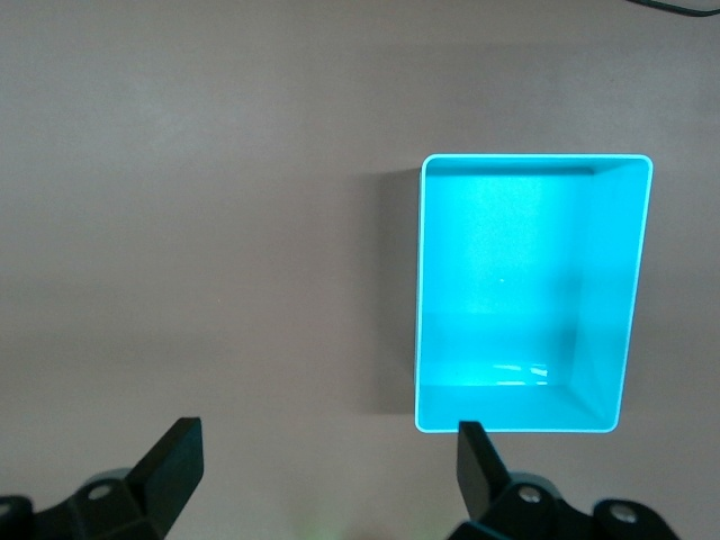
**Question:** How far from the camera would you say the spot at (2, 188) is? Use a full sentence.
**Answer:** The z-distance from the camera to the spot at (2, 188) is 56.3cm.

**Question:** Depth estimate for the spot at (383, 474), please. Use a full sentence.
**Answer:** Seen from the camera, the spot at (383, 474) lies at a depth of 63.3cm.

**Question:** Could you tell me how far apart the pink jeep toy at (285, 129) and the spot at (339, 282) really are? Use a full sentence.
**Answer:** I don't see any pink jeep toy in this image.

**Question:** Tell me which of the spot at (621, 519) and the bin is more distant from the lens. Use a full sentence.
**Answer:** From the camera's viewpoint, the farther of the spot at (621, 519) and the bin is the bin.

